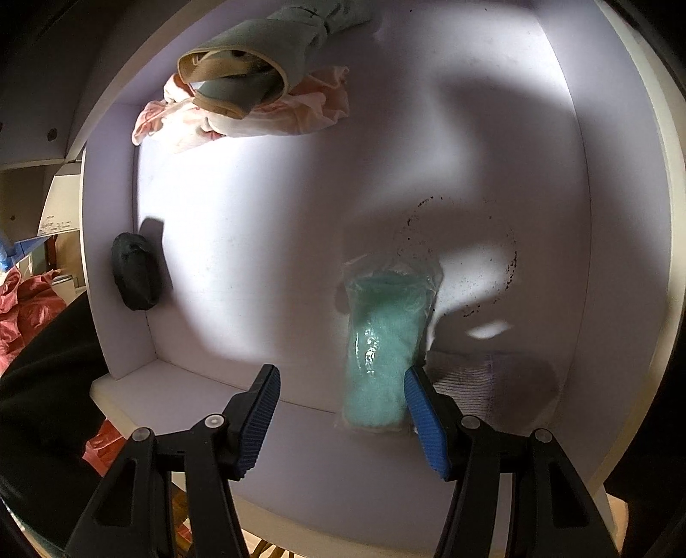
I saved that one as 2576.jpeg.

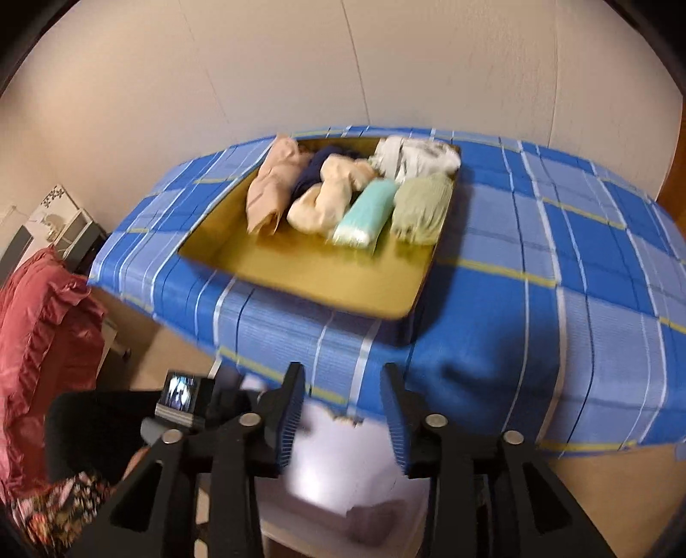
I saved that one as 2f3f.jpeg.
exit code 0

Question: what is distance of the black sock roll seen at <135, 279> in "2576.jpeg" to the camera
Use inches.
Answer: 8.5

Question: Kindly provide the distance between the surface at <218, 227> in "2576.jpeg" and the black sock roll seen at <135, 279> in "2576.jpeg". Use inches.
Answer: 5.1

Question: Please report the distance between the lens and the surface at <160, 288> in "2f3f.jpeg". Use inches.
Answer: 12.6

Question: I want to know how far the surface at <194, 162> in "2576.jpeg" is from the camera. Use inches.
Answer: 7.0

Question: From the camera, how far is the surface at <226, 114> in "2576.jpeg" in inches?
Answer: 4.8

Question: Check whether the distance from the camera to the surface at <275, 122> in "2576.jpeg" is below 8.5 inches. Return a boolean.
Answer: true

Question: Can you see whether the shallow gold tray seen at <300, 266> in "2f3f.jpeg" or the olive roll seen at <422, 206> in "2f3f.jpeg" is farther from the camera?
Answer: shallow gold tray

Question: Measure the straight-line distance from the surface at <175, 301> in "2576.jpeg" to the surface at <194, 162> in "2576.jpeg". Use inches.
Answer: 5.3

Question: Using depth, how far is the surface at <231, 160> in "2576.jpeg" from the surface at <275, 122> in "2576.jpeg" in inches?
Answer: 1.8

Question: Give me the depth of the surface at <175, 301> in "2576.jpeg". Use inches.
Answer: 8.9

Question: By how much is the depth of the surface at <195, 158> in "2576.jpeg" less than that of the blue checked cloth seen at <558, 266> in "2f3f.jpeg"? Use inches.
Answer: 1.4

